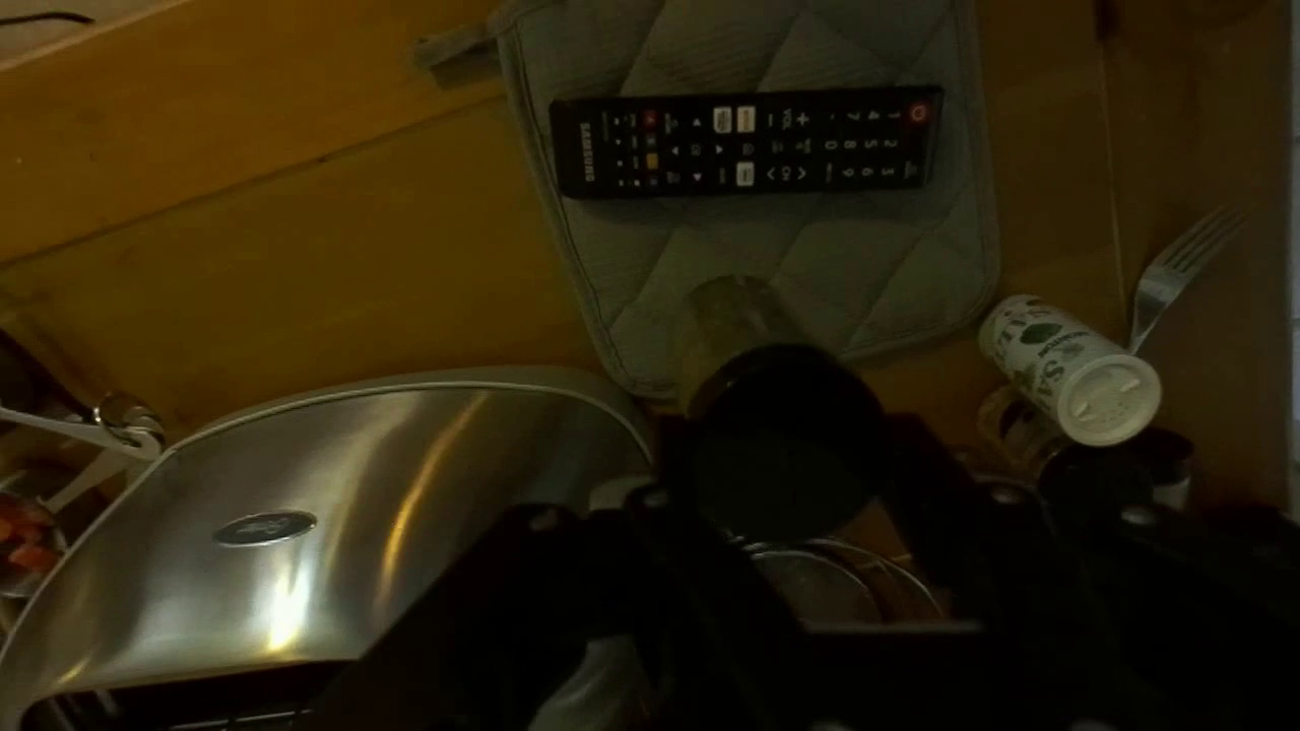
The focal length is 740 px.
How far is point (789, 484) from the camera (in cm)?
16.3
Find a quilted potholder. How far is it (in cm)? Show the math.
Pixel: (843, 254)
Edge pixels: (547, 205), (987, 156)
Size in the image = sqrt((987 - 547)**2 + (205 - 156)**2) = 443 px
Physical size ~ 21.3 cm
Distance = focal length * physical size / size in the image = 740 * 21.3 / 443 = 35.6 cm
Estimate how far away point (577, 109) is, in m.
0.327
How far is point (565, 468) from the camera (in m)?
0.329
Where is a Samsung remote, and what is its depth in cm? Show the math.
Pixel: (746, 142)
Edge pixels: (554, 151), (936, 136)
Size in the image = sqrt((936 - 554)**2 + (151 - 136)**2) = 382 px
Physical size ~ 17.1 cm
Distance = focal length * physical size / size in the image = 740 * 17.1 / 382 = 33.1 cm
